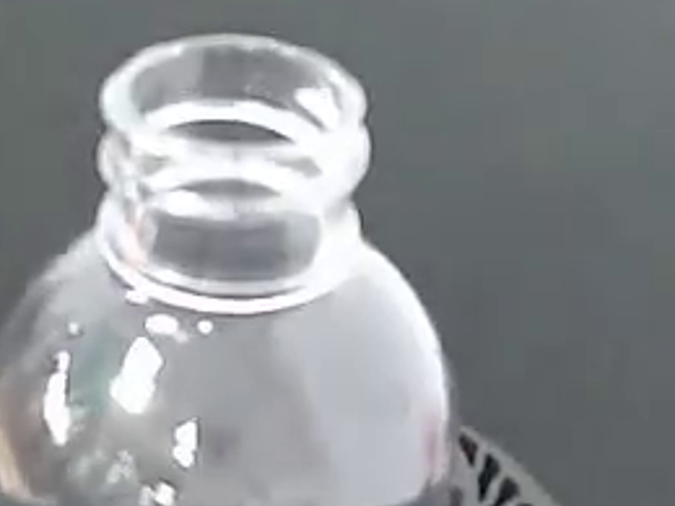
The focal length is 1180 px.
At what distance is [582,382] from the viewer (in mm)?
258

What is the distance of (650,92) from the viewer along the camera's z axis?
0.33m

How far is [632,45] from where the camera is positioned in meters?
0.34

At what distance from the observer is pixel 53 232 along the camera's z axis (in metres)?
0.25

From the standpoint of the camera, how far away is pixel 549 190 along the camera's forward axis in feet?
0.96

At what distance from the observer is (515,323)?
263 millimetres

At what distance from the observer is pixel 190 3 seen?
0.31 m

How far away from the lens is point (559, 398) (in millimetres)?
254

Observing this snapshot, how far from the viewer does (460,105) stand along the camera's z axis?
1.005 ft
